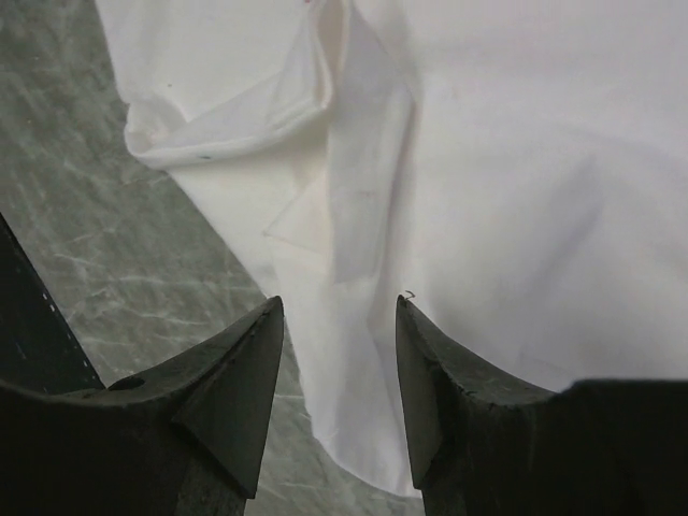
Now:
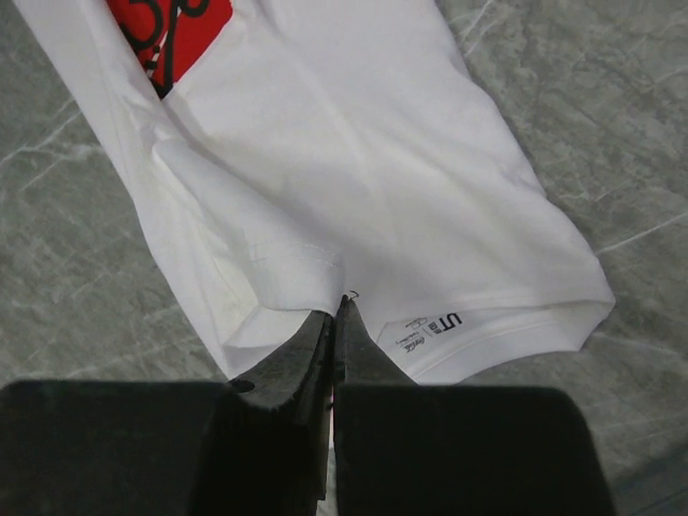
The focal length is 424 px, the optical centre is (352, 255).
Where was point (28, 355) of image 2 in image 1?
[75, 235]
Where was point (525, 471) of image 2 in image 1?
on the gripper
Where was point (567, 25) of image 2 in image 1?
out of view
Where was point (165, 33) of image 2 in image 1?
out of view
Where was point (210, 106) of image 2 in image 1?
out of view
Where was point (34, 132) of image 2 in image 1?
out of view
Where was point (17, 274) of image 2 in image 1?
[78, 128]
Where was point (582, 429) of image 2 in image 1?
on the gripper
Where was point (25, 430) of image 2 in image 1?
on the gripper
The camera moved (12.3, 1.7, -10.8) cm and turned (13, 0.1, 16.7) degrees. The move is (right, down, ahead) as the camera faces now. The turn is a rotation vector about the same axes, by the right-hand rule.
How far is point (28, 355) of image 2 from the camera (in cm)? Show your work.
Match in image 1: (75, 235)
Lens distortion: small
Corrected for the turn = (75, 235) rotated by (-13, -0.1, -16.7) degrees = (84, 415)
Disparity in y = 415 - 355 = 60 px
Pixels from centre = 415 - 255 = 160 px
Depth = (focal length * move down - pixels from centre * move ahead) / disparity = (424 * 1.7 - 160 * (-10.8)) / 60 = (720.8 - (-1728)) / 60 = 2448.8 / 60 = 40.8 cm
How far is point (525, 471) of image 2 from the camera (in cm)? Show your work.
Match in image 1: it moves with the camera, so can't triangulate
Depth ≈ 3.0 cm
